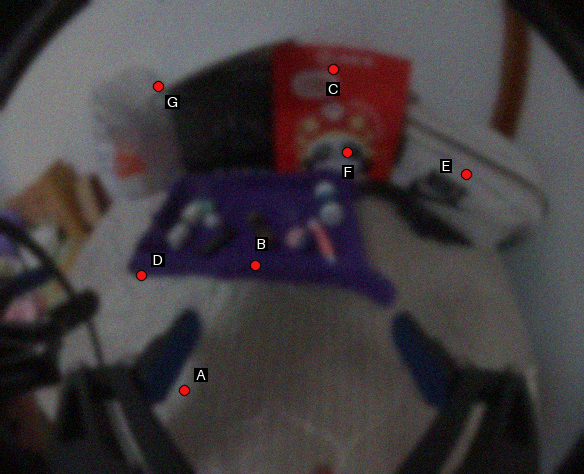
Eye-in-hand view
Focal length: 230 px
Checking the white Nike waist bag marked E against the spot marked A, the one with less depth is the spot marked A.
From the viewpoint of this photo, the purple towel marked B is 27 centimeters away.
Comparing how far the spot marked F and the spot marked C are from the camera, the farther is the spot marked F.
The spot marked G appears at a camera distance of 35 centimeters.
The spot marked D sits 29 centimeters from the camera.
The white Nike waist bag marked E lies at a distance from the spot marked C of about 28 centimeters.
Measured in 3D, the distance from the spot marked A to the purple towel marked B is 18 centimeters.
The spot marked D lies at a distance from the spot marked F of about 41 centimeters.
